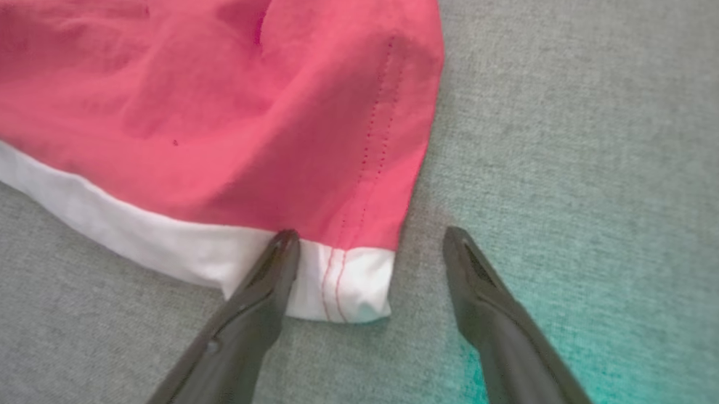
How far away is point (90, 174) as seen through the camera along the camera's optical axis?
0.353ft

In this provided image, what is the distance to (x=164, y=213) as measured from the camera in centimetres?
9.8

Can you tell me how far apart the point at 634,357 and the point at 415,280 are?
5.8 cm

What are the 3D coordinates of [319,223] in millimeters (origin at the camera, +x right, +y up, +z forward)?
(-12, -6, 106)

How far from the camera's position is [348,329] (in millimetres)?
99

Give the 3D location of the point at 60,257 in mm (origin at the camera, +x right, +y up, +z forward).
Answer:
(-103, -19, 122)

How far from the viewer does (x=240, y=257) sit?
9.9 cm

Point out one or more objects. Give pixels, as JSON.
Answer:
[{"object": "green glow", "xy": [553, 327]}]

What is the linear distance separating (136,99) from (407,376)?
12.3 centimetres

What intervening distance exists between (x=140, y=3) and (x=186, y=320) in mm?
129

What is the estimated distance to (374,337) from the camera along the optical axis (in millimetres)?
97

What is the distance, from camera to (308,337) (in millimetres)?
100

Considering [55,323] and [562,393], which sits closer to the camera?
[562,393]

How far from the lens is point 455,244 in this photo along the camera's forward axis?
96 mm

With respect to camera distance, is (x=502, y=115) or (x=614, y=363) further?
(x=502, y=115)

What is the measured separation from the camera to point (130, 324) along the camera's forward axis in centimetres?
11.0

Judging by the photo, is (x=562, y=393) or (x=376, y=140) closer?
(x=562, y=393)

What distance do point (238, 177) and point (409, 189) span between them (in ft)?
0.155
